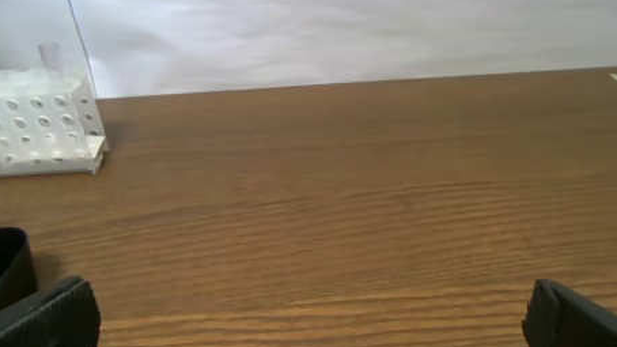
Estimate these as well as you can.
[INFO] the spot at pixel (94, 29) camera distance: 55.9cm
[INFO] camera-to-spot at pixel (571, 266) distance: 33.2cm
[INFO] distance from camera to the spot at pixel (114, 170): 46.0cm
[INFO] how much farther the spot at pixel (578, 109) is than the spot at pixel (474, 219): 16.9cm
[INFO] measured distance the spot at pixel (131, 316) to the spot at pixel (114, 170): 20.2cm
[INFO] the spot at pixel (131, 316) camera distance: 30.3cm
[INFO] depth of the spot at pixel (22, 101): 41.2cm
